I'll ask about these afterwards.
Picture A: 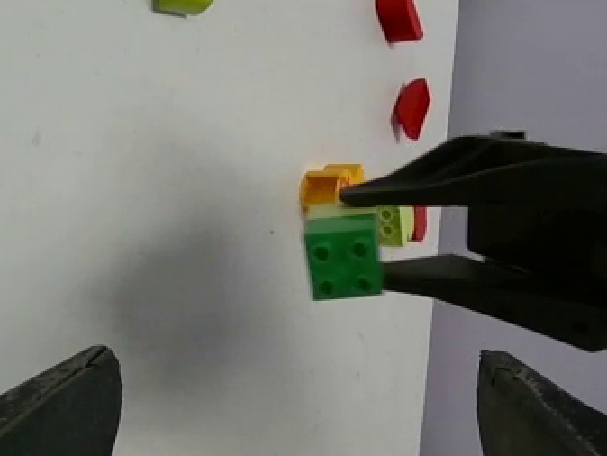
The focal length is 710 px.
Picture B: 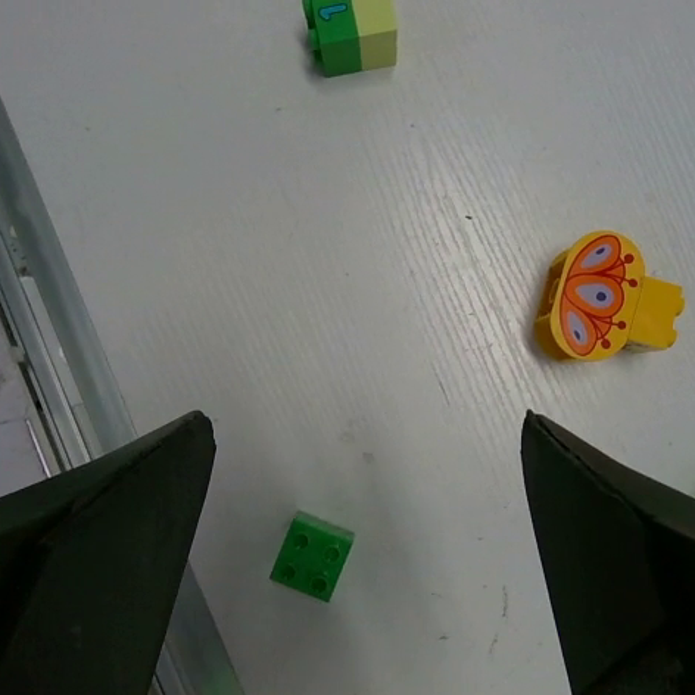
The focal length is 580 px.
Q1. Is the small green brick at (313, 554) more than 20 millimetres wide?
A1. Yes

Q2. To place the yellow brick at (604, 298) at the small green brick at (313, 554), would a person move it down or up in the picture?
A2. Down

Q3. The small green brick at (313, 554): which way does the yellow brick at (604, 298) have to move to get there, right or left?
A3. Left

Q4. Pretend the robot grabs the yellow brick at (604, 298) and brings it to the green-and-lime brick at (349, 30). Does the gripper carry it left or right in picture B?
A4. Left

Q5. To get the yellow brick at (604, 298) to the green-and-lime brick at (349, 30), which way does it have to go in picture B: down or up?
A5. Up

